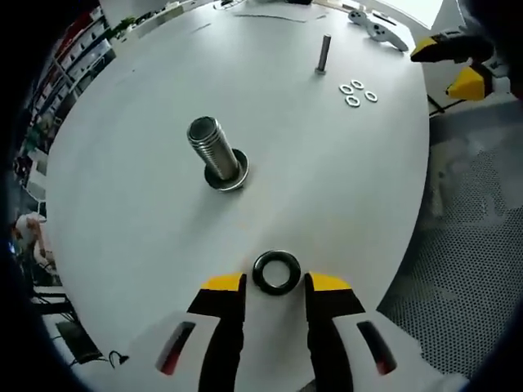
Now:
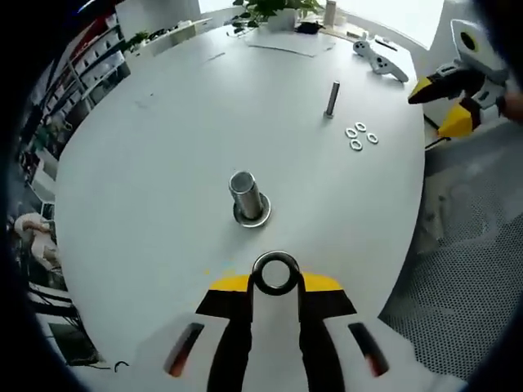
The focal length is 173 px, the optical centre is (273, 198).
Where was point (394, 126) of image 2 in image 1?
[394, 88]
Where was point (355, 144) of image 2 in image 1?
[352, 100]
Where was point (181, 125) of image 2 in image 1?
[160, 93]
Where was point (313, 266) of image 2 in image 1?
[303, 237]
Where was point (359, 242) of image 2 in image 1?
[360, 210]
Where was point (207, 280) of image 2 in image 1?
[180, 256]
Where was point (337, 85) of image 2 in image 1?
[328, 38]
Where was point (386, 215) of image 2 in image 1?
[389, 179]
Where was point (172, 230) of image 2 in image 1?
[146, 202]
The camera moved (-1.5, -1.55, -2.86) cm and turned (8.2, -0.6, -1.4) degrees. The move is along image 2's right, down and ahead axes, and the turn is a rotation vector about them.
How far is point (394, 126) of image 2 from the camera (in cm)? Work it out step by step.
In image 1: (394, 88)
Lens distortion: too large to triangulate
Depth ≈ 23.5 cm
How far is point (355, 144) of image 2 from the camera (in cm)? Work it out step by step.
In image 1: (352, 100)
Lens distortion: too large to triangulate
Depth ≈ 21.5 cm
